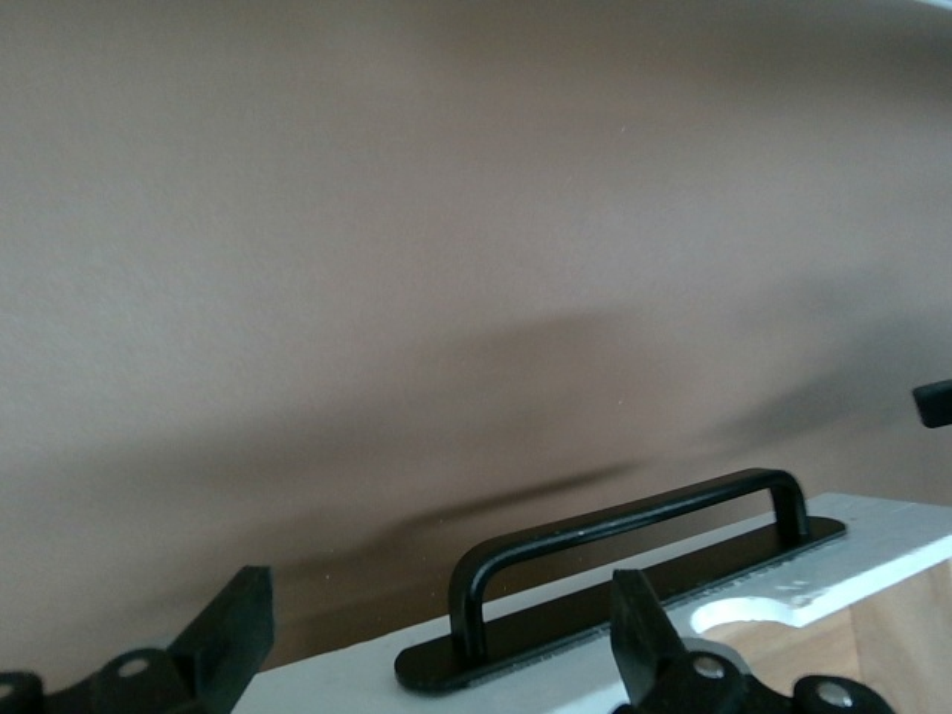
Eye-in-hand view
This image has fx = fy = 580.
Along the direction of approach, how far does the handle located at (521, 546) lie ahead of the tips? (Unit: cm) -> 5.3 cm
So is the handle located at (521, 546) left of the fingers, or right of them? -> right
